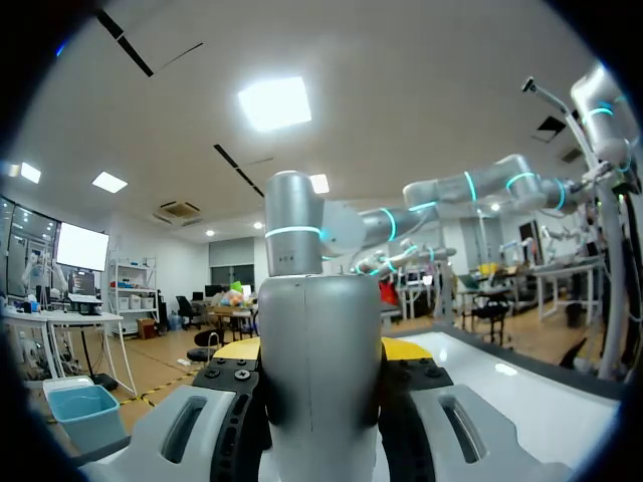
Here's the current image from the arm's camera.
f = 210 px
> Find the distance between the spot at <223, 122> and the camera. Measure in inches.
68.4 in.
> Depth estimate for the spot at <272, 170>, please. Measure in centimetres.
Its depth is about 285.3 cm.
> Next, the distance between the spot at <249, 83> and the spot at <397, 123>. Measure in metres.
Somewhere around 1.622 m.
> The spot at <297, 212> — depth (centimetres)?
Roughly 34.5 cm from the viewpoint.
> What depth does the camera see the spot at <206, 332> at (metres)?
Close to 1.398 m.
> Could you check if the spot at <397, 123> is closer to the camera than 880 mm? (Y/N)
N
